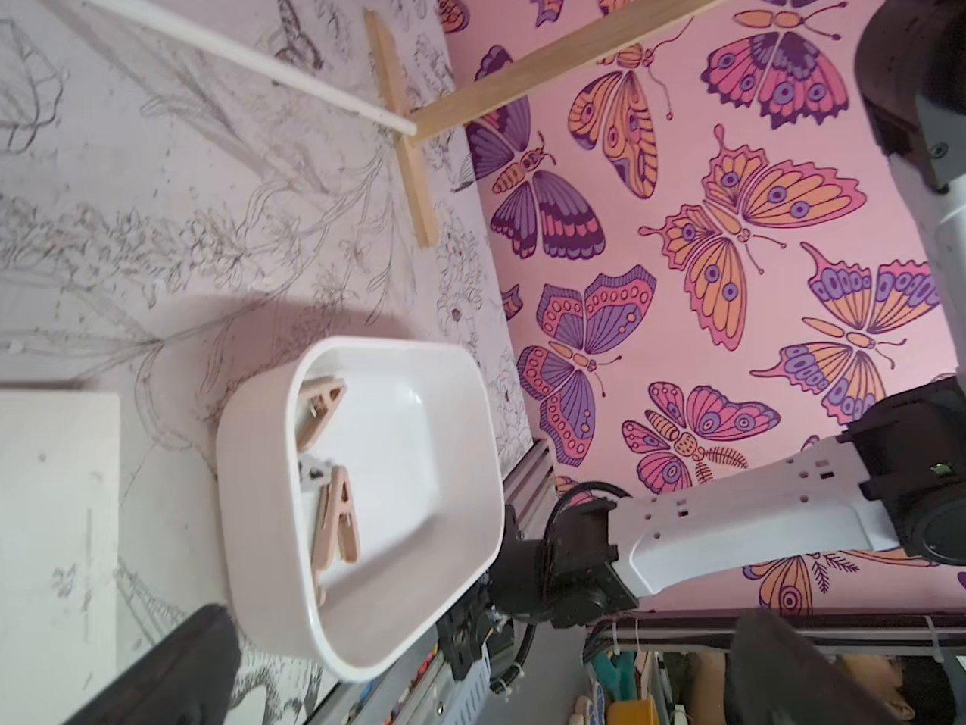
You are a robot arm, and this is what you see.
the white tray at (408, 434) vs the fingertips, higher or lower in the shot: higher
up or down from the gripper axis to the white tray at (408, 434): down
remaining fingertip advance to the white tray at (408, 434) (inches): 11.6
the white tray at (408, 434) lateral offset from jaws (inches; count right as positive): -2.7
